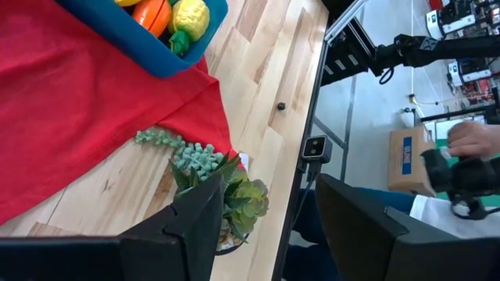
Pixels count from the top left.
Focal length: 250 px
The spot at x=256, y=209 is 8.2 centimetres above the tabletop.
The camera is 30.1 centimetres above the tabletop.
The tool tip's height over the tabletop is 22.6 centimetres.
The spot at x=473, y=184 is 24.7 centimetres above the tabletop.
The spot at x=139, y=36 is 5.5 centimetres above the tabletop.
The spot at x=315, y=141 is 3.5 centimetres above the tabletop.
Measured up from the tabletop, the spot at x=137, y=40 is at 4.8 centimetres.
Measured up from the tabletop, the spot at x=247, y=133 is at 0.0 centimetres.
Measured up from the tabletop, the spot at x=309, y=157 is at 2.8 centimetres.
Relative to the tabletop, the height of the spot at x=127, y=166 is 0.0 centimetres.
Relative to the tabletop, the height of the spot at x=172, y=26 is 2.9 centimetres.
